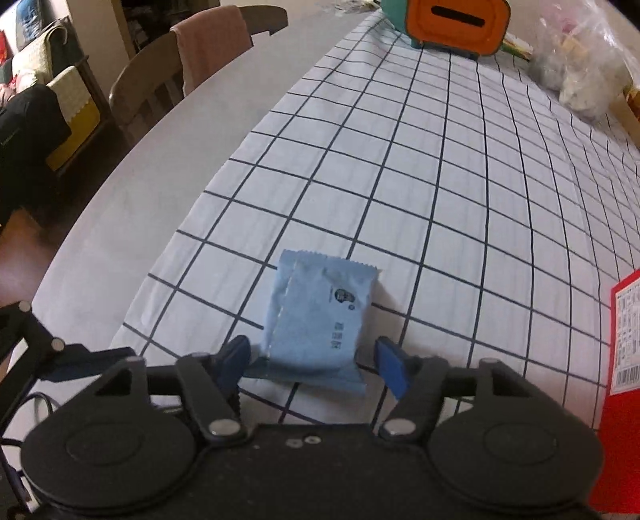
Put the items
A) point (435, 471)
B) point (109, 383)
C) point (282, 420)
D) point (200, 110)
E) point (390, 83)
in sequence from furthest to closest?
point (390, 83)
point (200, 110)
point (282, 420)
point (109, 383)
point (435, 471)

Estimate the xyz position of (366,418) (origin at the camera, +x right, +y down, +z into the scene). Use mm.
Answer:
(28, 80, 147)

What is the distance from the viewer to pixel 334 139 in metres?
0.24

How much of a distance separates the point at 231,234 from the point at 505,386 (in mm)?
181

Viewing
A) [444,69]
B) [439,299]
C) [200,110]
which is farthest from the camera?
[444,69]

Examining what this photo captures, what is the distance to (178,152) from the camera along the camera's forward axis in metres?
0.24

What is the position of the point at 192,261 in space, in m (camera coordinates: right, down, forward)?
(-0.082, -0.007, 0.188)

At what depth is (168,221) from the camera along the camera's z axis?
0.20 metres

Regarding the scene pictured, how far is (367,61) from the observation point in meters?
0.32

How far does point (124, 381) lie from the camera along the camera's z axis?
2.85 inches

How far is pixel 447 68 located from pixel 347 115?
0.23 m

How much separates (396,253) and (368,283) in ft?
0.12

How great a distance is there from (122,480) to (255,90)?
1.136 ft

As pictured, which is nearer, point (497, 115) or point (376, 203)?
point (376, 203)

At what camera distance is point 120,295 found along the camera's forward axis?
0.18 meters

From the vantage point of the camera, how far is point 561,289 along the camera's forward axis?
0.592ft

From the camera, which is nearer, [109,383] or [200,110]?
[109,383]

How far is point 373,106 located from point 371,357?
24.3cm

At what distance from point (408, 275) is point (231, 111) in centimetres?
23.5

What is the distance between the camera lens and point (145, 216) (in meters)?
0.21

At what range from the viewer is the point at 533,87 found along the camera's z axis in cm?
34.0

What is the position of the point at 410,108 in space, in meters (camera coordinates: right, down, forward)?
(0.101, -0.174, 0.270)

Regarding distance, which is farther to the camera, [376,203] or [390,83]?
[390,83]
